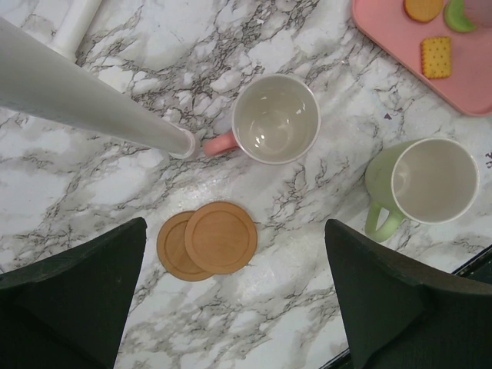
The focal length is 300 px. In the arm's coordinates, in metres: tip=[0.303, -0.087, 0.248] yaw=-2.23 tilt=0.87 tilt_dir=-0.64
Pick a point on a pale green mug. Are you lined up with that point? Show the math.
Pale green mug: pixel (424, 181)
Spot straight below the gripper: (249, 201)
Gap right in the picture ~ 0.202 m
Gap up in the picture ~ 0.025 m
Picture right, in the arm's axes = (cos(yaw), sin(yaw)) = (cos(-2.23), sin(-2.23)) = (-0.612, -0.790)
Picture up, in the arm's axes = (-sin(yaw), cos(yaw)) = (0.790, -0.612)
Move = gap right * picture right + gap up * picture up = 0.202 * (-0.612, -0.790) + 0.025 * (0.790, -0.612) = (-0.104, -0.175) m
Goal = tip + move = (0.303, -0.087) + (-0.104, -0.175) = (0.199, -0.262) m
Distance to move = sqrt((-0.104)**2 + (-0.175)**2) = 0.204 m
Lined up (within 0.02 m)? 0.204 >= 0.02, so no
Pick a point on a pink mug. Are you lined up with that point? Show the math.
Pink mug: pixel (275, 111)
Spot straight below the gripper: (249, 201)
Gap right in the picture ~ 0.032 m
Gap up in the picture ~ 0.107 m
Picture right, in the arm's axes = (cos(yaw), sin(yaw)) = (cos(-2.23), sin(-2.23)) = (-0.612, -0.790)
Picture up, in the arm's axes = (-sin(yaw), cos(yaw)) = (0.790, -0.612)
Move = gap right * picture right + gap up * picture up = 0.032 * (-0.612, -0.790) + 0.107 * (0.790, -0.612) = (0.065, -0.091) m
Goal = tip + move = (0.303, -0.087) + (0.065, -0.091) = (0.368, -0.178) m
Distance to move = sqrt(0.065**2 + (-0.091)**2) = 0.112 m
Lined up (within 0.02 m)? 0.112 >= 0.02, so no
